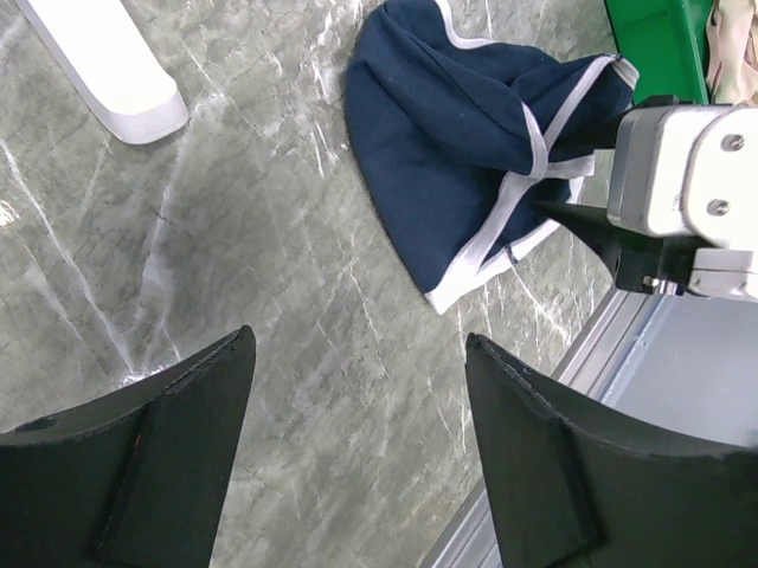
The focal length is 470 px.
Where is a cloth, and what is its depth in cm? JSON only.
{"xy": [456, 118], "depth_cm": 25.2}
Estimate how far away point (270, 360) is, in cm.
24.4
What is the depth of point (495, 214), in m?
0.285
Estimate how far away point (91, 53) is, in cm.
17.2
